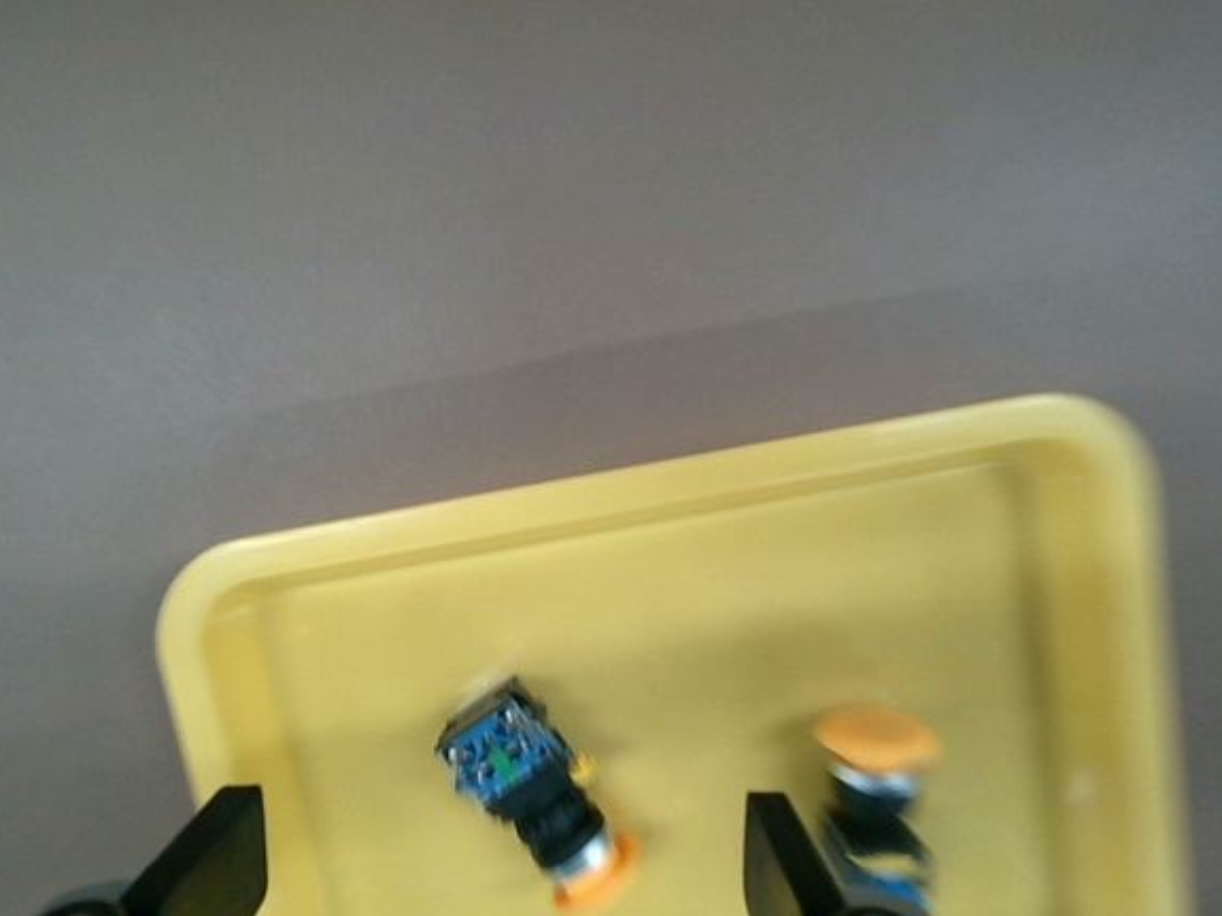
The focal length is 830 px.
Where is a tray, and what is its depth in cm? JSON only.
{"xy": [948, 564], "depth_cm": 30.0}
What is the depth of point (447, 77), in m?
0.277
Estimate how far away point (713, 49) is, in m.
0.276
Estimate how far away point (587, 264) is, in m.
0.285
